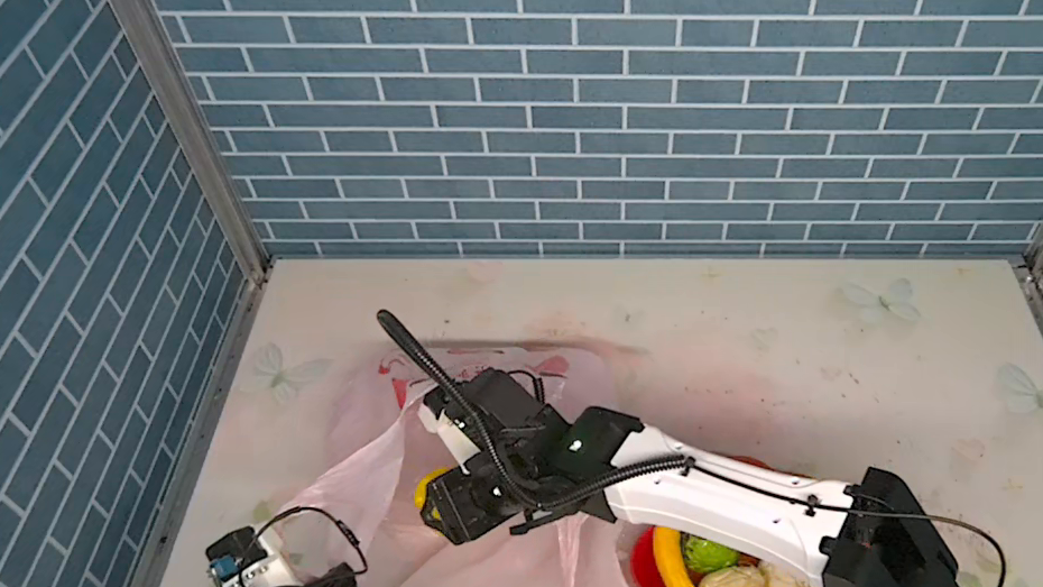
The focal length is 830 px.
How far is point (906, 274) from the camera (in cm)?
122.7
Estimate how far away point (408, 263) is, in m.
1.25
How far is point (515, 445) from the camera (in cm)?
66.9
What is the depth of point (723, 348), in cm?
114.4
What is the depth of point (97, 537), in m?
0.90
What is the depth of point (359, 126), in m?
1.09
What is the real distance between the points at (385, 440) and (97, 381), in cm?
37.2
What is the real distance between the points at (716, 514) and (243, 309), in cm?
92.3
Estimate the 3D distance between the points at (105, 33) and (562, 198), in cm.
57.5
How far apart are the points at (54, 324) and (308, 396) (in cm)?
31.4
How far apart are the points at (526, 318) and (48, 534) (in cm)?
59.6
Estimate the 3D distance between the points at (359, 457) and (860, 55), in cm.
74.5
